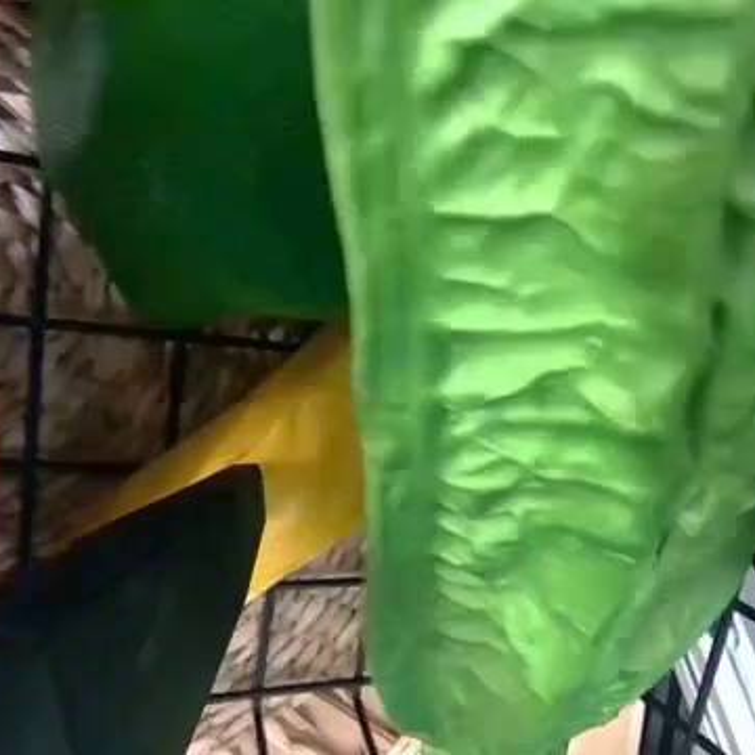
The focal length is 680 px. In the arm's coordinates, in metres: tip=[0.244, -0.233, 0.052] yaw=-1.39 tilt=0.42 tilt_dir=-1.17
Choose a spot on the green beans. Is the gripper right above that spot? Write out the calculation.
Green beans: at (621, 359)
Going straight down, the gripper lands at: (518, 501)
Offset right in the image ≈ -0.012 m, after correcting for the viewing angle (in raw pixels, the point is right of the landing spot)
Offset up in the image ≈ 0.034 m
Image right, in the arm's axes = (cos(yaw), sin(yaw)) = (cos(-1.39), sin(-1.39)) = (0.180, -0.984)
Image up, in the arm's axes = (-sin(yaw), cos(yaw)) = (0.984, 0.180)
Move = offset right × image right + offset up × image up = -0.012 × (0.180, -0.984) + 0.034 × (0.984, 0.180) = (0.031, 0.018) m
Goal = tip + move = (0.244, -0.233) + (0.031, 0.018) = (0.275, -0.215) m
Distance to move = √(0.031² + 0.018²) = 0.036 m
Lined up (within 0.02 m)? 0.036 ≥ 0.02, so no
